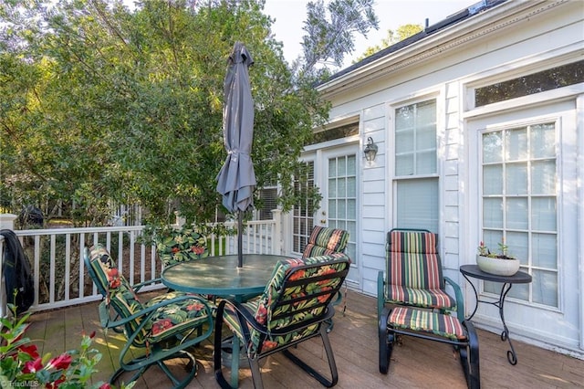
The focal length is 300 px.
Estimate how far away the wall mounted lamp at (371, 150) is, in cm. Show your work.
Edge pixels: (373, 139), (366, 160)
True span ≈ 31.3 cm
Apparent span = √((373 - 366)² + (160 - 139)²) = 22 px
Distance = focal length · true span / apparent span = 300 · 31.3 / 22 = 426.8 cm
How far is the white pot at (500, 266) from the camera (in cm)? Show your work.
Edge pixels: (476, 263), (519, 268)
True span ≈ 38.7 cm
Apparent span = √((519 - 476)² + (268 - 263)²) = 43 px
Distance = focal length · true span / apparent span = 300 · 38.7 / 43 = 270.0 cm
